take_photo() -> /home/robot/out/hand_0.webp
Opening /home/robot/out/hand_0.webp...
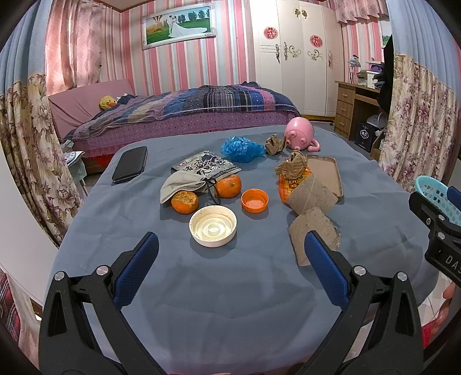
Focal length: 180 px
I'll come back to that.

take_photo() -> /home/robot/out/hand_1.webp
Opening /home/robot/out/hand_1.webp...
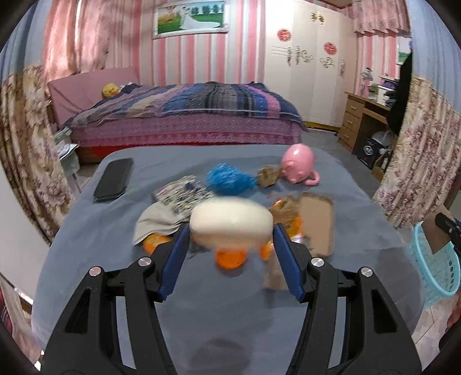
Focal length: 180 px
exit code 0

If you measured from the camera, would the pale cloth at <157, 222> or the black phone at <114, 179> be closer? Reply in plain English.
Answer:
Of the pale cloth at <157, 222> and the black phone at <114, 179>, the one in front from the camera's view is the pale cloth.
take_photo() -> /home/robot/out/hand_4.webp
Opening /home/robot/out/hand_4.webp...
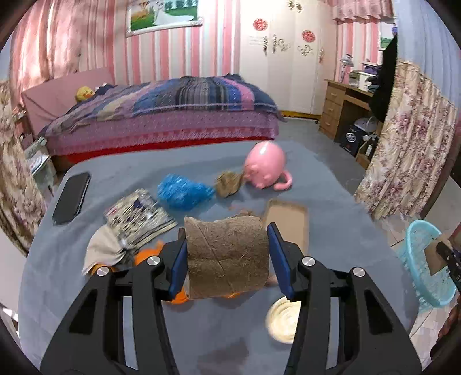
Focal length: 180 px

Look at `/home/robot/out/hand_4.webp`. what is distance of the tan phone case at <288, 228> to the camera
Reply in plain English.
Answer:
The tan phone case at <288, 228> appears at a camera distance of 26.5 cm.
